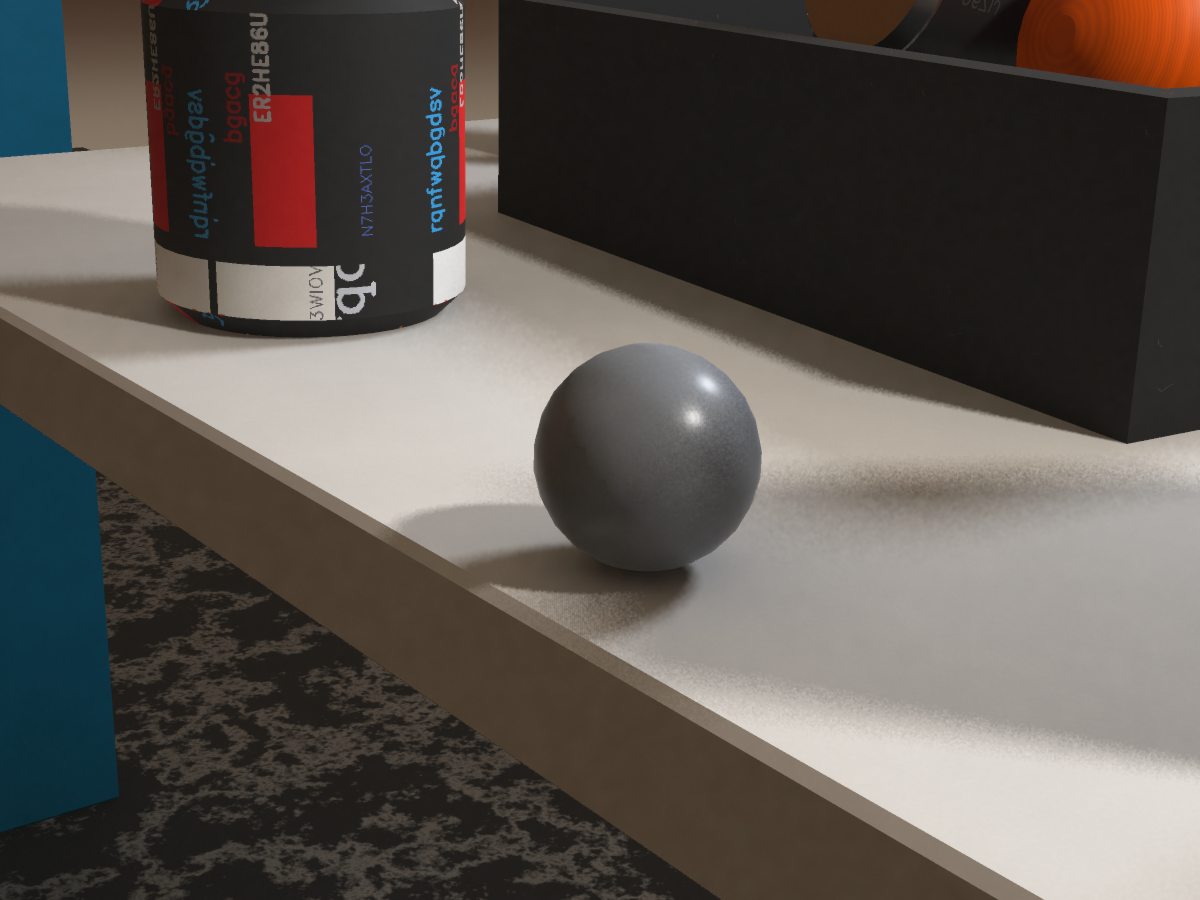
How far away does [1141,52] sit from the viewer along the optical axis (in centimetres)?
45.0

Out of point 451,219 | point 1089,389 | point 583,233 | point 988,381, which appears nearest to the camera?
point 1089,389

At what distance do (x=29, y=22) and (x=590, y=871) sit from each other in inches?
35.38

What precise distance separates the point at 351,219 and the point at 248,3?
0.058 meters

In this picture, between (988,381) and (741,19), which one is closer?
(988,381)

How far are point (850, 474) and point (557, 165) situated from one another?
0.256 meters

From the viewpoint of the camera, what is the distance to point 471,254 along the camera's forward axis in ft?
1.852

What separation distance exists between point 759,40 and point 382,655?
0.227 metres

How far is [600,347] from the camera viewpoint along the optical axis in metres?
0.458

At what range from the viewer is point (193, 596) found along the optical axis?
7.326ft

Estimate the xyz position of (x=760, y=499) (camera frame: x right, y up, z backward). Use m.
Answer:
(0.032, -0.010, -0.350)

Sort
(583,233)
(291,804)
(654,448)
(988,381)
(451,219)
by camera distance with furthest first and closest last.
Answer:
(291,804) → (583,233) → (451,219) → (988,381) → (654,448)

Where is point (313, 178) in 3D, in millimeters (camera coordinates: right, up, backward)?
(-72, 68, -443)

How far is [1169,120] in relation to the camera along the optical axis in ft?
1.206

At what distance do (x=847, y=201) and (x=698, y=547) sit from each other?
0.187m

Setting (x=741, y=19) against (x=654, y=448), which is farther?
(x=741, y=19)

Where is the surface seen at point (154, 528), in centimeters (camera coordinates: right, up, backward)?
(-61.7, -10.9, -245.7)

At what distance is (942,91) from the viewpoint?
0.424 metres

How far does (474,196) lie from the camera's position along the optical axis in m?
0.663

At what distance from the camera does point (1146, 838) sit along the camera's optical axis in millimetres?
229

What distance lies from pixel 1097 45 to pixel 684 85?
4.76 inches

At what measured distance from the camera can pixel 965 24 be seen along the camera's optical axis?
497mm

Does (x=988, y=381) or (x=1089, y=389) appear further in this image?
(x=988, y=381)
